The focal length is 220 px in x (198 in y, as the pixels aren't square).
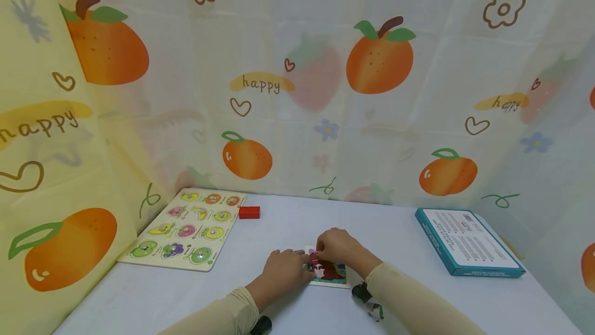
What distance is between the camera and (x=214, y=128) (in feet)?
2.11

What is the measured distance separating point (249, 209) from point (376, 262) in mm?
394

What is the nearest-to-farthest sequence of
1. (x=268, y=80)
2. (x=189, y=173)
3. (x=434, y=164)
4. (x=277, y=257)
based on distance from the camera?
(x=277, y=257), (x=268, y=80), (x=434, y=164), (x=189, y=173)

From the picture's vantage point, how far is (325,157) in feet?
2.19

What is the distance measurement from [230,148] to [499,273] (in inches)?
30.89

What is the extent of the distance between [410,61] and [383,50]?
0.227ft

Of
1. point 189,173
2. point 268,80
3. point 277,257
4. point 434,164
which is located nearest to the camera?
point 277,257

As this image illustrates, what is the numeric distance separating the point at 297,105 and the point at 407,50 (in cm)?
28.0

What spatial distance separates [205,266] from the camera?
527mm

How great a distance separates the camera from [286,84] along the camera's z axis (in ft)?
1.78

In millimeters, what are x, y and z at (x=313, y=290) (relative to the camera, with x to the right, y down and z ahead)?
(22, 300, 495)

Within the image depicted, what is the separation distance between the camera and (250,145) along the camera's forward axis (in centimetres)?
65.6

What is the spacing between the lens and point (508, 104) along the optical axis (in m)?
0.54

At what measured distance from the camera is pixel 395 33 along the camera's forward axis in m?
0.48

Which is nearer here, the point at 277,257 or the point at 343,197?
the point at 277,257

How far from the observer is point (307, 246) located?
1.978 ft

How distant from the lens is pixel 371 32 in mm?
471

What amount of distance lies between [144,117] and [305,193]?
0.51m

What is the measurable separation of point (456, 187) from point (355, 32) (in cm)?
58.8

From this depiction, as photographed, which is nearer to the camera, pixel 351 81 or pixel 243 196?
pixel 351 81

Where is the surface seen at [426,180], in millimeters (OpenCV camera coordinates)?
(385, 46, 702)

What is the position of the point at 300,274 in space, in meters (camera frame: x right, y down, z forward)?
(-0.005, 0.244, 0.463)

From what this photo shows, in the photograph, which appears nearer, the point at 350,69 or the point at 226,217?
the point at 350,69
